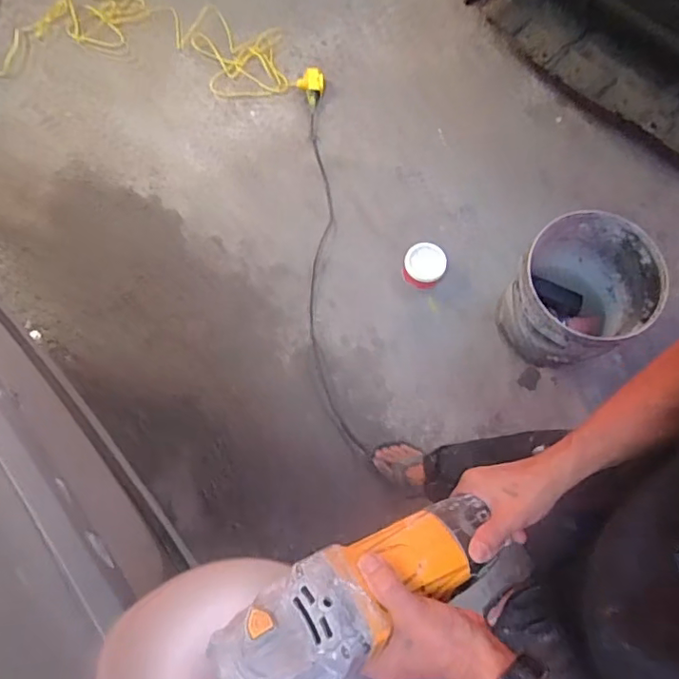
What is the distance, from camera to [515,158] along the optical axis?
1564 millimetres

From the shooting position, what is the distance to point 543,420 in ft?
4.429

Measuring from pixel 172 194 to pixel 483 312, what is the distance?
92.2 centimetres

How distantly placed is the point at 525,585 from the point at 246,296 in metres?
0.955

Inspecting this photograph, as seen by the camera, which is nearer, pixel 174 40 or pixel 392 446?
pixel 392 446

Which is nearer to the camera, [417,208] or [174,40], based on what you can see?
[417,208]

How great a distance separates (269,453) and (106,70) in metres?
1.296

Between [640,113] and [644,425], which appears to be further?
[640,113]

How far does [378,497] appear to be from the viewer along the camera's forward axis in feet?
4.103

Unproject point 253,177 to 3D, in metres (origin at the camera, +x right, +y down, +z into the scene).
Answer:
(-0.247, -0.464, 1.558)

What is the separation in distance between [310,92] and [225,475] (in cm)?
113.2

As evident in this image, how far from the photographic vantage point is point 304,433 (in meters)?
1.328

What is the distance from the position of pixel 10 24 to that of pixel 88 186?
26.31 inches

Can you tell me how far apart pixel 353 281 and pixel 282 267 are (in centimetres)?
19.9

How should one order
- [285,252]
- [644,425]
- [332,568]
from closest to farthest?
[332,568] < [644,425] < [285,252]

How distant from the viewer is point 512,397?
4.529 feet

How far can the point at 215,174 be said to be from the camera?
5.130 ft

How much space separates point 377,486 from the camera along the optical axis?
1261 mm

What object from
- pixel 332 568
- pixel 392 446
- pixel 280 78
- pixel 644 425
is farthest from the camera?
pixel 280 78

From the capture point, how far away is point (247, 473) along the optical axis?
49.91 inches

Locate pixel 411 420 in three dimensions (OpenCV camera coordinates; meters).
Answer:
(0.179, 0.203, 1.358)

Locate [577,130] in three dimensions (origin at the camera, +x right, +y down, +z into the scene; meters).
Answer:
(0.683, -0.598, 1.558)

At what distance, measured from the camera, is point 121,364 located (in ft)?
4.495
